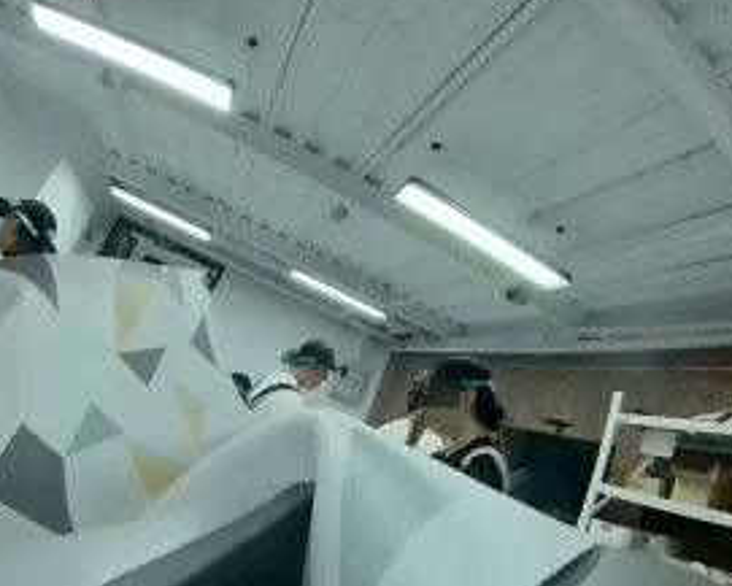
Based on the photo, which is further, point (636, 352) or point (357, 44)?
point (636, 352)

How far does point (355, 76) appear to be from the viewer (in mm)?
1928

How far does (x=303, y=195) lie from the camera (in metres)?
3.409

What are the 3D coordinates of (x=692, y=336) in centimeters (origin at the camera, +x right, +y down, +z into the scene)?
(230.4, 30.9, 249.6)

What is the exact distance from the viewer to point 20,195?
2.831 m

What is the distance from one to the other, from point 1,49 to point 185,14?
89.16 inches

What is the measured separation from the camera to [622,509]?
2.351 meters

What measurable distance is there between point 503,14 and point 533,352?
10.507 ft

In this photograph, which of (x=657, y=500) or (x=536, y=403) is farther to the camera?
(x=536, y=403)

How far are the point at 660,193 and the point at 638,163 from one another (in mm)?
262

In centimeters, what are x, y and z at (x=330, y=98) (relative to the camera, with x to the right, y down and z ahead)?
(-18.3, -109.0, 213.8)

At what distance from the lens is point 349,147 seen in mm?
2519

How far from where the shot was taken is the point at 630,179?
6.223 ft

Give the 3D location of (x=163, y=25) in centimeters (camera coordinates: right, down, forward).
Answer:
(-111.2, -151.5, 186.5)

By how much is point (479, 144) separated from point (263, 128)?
140.1 cm

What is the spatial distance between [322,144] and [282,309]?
3.236 m

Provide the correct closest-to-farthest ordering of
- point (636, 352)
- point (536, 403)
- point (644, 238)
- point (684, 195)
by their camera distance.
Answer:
point (684, 195)
point (644, 238)
point (636, 352)
point (536, 403)

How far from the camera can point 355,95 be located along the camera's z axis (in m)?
2.061

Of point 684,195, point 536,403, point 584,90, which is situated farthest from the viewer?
point 536,403

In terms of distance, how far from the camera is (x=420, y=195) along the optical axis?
207.4 centimetres

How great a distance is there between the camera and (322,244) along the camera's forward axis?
434.7cm

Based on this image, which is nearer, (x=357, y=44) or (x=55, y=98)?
(x=357, y=44)

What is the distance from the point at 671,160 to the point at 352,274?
356.0 centimetres
